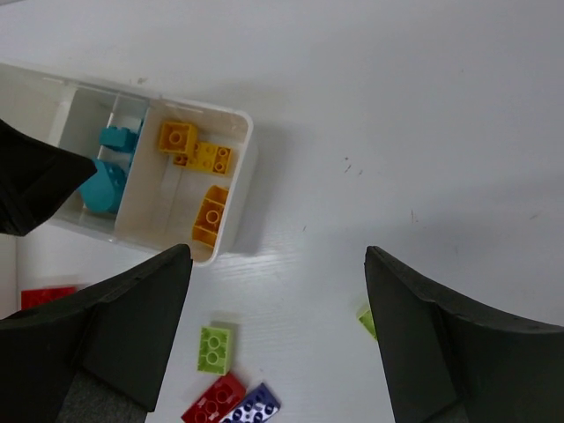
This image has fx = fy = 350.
If I crop a thin strip at a time from the left side, which of the red lego at pixel [32, 297] or the lime green lego at pixel [216, 339] stays in the picture longer? -> the lime green lego
Which way in the image would the red lego at pixel [32, 297] need to slide to cover the lime green lego at pixel [216, 339], left or right? -> right
